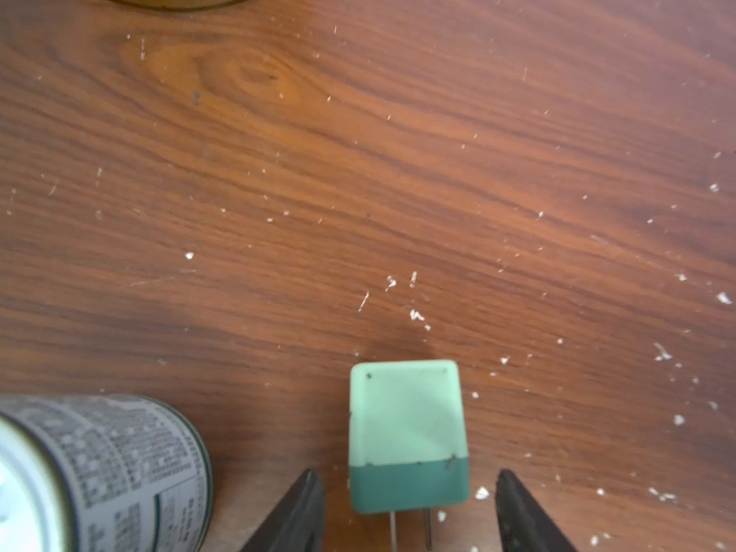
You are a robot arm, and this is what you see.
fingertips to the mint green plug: right 1 millimetre, up 3 millimetres and forward 9 millimetres
